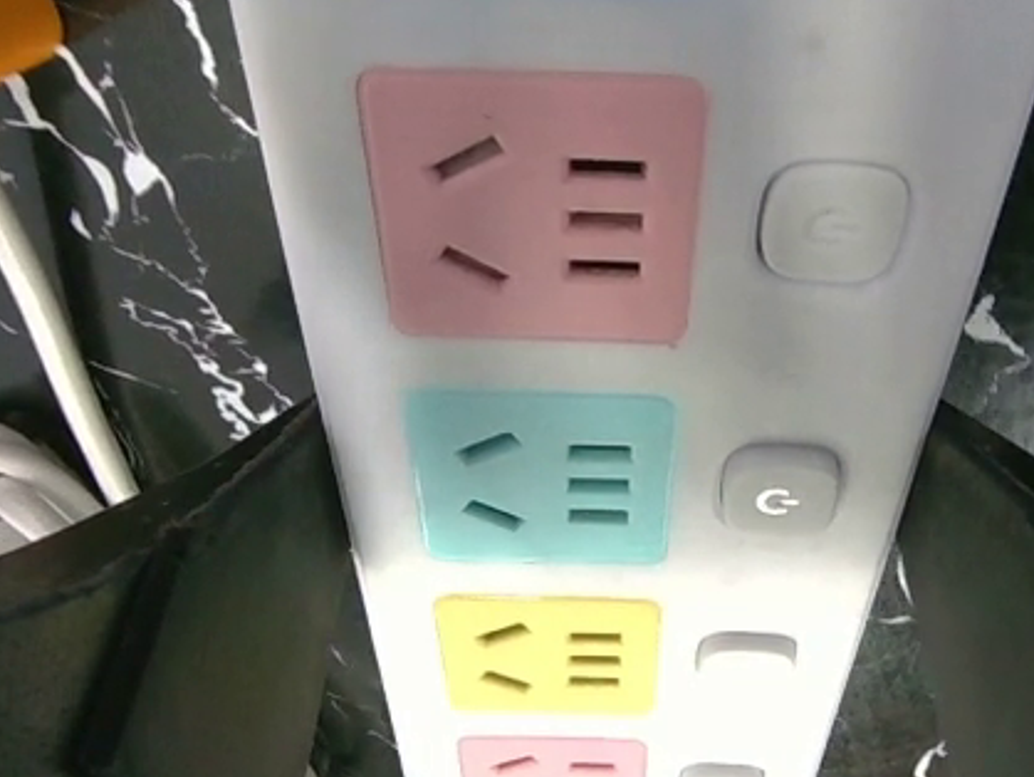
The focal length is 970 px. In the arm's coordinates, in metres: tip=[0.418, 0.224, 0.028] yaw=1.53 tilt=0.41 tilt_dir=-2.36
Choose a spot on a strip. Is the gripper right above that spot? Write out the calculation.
Strip: pixel (577, 300)
Where the gripper would land: (626, 411)
Offset right in the image ≈ 0.004 m
Offset up in the image ≈ 0.041 m
Image right, in the arm's axes = (cos(yaw), sin(yaw)) = (cos(1.53), sin(1.53)) = (0.041, 0.999)
Image up, in the arm's axes = (-sin(yaw), cos(yaw)) = (-0.999, 0.041)
Move = offset right × image right + offset up × image up = 0.004 × (0.041, 0.999) + 0.041 × (-0.999, 0.041) = (-0.041, 0.006) m
Goal = tip + move = (0.418, 0.224) + (-0.041, 0.006) = (0.377, 0.230) m
Distance to move = √((-0.041)² + 0.006²) = 0.041 m
Lined up (within 0.02 m)? 0.041 ≥ 0.02, so no
